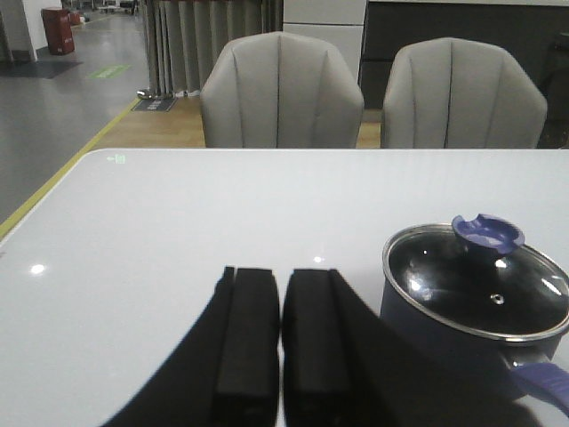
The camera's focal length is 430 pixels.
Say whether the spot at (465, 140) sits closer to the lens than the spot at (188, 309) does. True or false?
false

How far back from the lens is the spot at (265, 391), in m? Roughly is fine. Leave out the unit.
0.07

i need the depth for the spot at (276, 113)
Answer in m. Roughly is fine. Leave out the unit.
1.38

